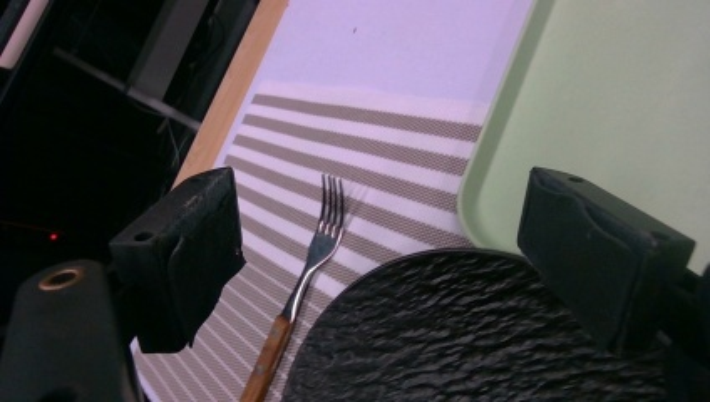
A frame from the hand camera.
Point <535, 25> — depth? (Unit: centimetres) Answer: Somewhere near 21.3 cm.
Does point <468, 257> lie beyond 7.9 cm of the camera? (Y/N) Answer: Y
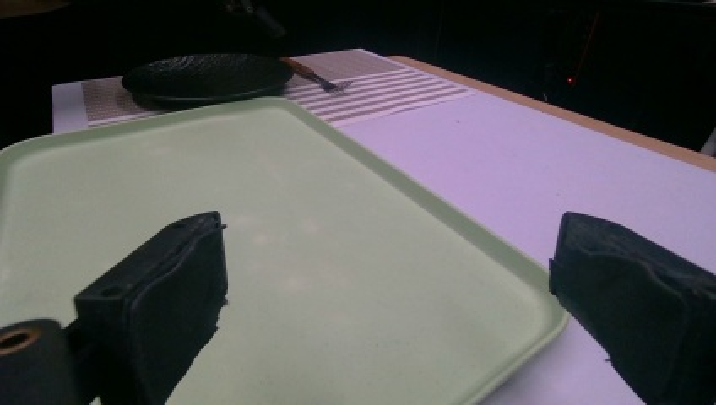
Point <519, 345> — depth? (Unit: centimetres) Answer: Somewhere near 17.6 cm.
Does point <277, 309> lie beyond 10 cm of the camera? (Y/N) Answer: Y
